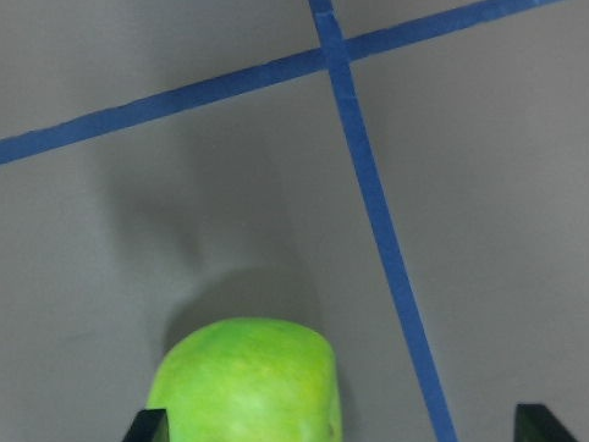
Q: distance between the point at 258,241 and the point at 10,45 (centimeters)? Leave out the unit. -> 11.7
From this vantage point, how far off is the point at 175,0 (centimeters)? Leave out the unit. -> 21.4
How distant is the point at 58,392 from the point at 175,0 (centimeters)? Leave out the unit. -> 15.8
What depth does the camera see the point at 10,45 at (centimeters)? Leave out the unit. -> 20.8
please estimate depth for the point at 422,73
Give it in centimeters. Leave out the unit. -> 23.0
